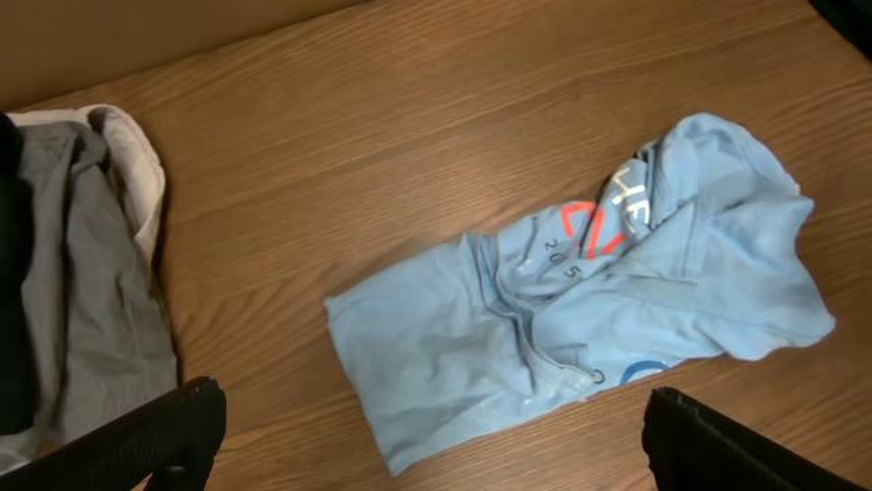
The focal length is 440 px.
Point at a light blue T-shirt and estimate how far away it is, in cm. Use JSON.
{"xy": [534, 314], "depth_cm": 39.4}
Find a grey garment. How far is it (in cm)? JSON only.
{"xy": [101, 343], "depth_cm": 35.0}
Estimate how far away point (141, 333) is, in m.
0.370
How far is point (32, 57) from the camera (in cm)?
39.1
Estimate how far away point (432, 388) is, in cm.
39.2
